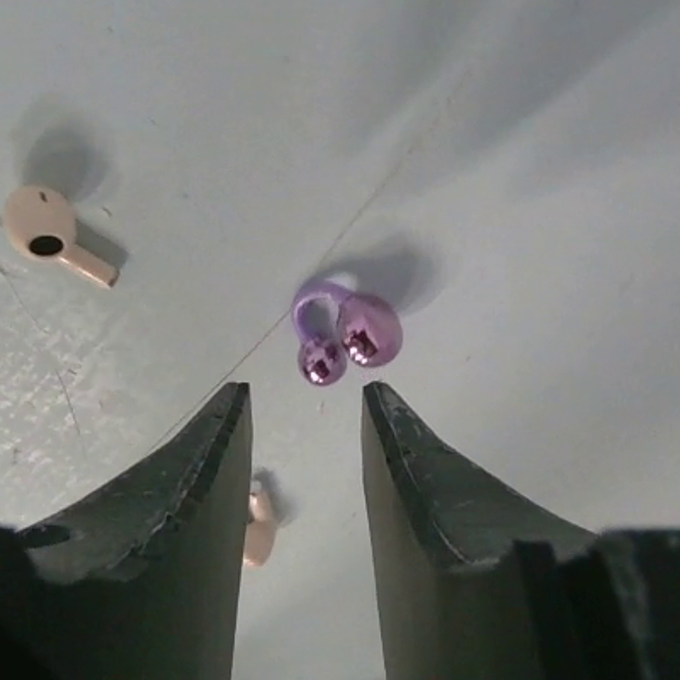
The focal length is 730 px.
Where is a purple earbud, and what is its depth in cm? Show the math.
Location: (369, 328)
Endpoints: (298, 336), (401, 323)
Size in the image = √((401 − 298)² + (336 − 323)²) = 104 px
Actual size ≈ 2.6 cm
Depth = focal length × actual size / size in the image = 730 × 2.6 / 104 = 18.2 cm
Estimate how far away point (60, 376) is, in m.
0.202
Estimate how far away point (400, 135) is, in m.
0.159
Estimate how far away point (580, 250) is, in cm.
17.7
